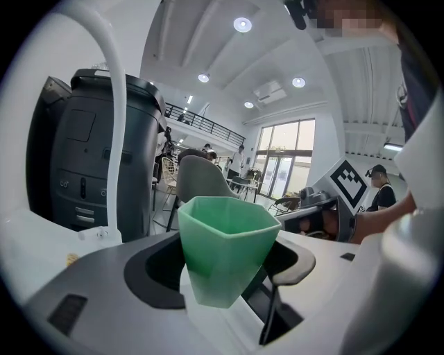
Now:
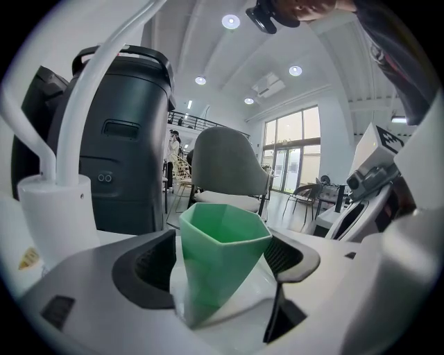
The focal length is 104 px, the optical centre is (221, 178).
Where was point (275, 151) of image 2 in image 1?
[267, 157]
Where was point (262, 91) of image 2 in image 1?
[263, 97]
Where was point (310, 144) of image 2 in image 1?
[302, 155]
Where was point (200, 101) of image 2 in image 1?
[201, 98]
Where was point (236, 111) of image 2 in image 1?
[235, 113]
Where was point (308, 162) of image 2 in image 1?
[297, 172]
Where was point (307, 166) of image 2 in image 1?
[296, 176]
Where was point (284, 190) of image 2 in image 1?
[271, 195]
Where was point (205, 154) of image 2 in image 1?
[186, 175]
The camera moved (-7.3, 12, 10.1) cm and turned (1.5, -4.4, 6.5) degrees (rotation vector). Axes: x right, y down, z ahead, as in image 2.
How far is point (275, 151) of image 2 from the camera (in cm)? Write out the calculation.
Same point in image 1: (267, 157)
Lens distortion: small
Corrected for the turn = (267, 157) rotated by (-1.5, 4.4, -6.5) degrees = (274, 153)
Shift in y = 153 - 151 = 2 px, too small to triangulate
Estimated depth ≈ 512.5 cm
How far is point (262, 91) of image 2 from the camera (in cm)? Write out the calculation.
Same point in image 1: (263, 97)
Lens distortion: too large to triangulate
Estimated depth ≈ 382.5 cm
